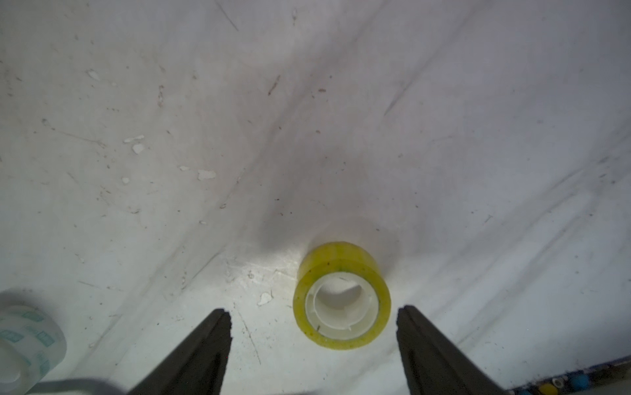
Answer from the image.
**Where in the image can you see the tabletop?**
[341, 103]

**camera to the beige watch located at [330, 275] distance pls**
not in the image

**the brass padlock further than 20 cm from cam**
not in this picture

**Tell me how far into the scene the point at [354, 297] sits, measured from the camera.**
approximately 12.4 cm

